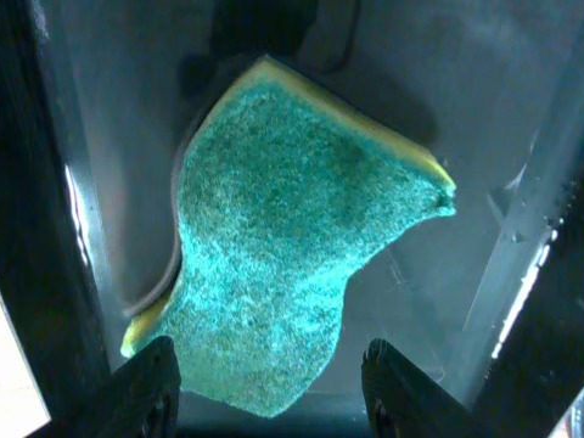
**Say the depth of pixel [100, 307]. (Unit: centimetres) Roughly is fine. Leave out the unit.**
16

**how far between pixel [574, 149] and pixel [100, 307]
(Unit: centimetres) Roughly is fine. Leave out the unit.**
18

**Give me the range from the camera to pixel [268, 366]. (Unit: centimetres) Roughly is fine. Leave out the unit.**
14

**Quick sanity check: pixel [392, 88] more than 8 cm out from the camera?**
Yes.

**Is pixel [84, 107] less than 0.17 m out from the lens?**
Yes.

